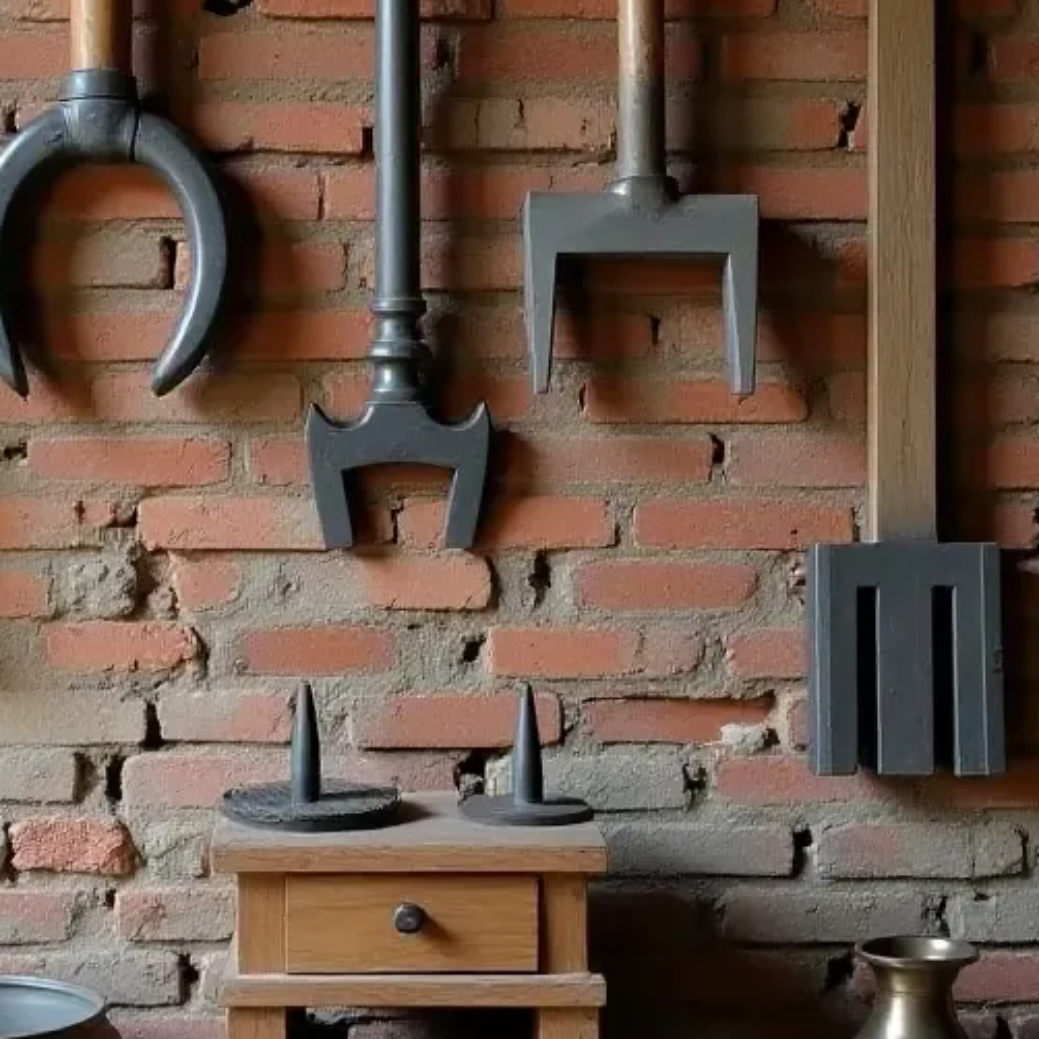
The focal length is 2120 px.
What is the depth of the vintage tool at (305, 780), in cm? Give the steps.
Opposite edges: (222, 799), (402, 799)
Physical size across the view ≈ 17.8 cm
Size in pixels = 402 − 222 = 180 px
Depth = focal length × physical size ÷ size in pixels = 2120 × 17.8 ÷ 180 = 209.6 cm
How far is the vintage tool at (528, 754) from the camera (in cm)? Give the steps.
Opposite edges: (527, 683), (527, 825)
Physical size across the view ≈ 14.2 cm
Size in pixels = 825 − 683 = 142 px
Depth = focal length × physical size ÷ size in pixels = 2120 × 14.2 ÷ 142 = 212.0 cm
